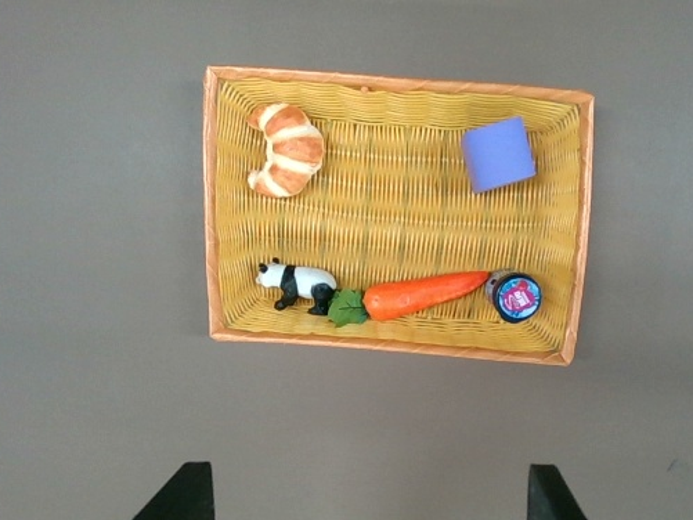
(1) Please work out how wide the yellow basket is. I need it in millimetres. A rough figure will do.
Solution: About 278 millimeters.
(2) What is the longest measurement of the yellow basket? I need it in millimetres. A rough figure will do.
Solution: Around 399 millimeters long.
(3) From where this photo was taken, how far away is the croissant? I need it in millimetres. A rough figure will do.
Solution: Depth: 557 millimeters.
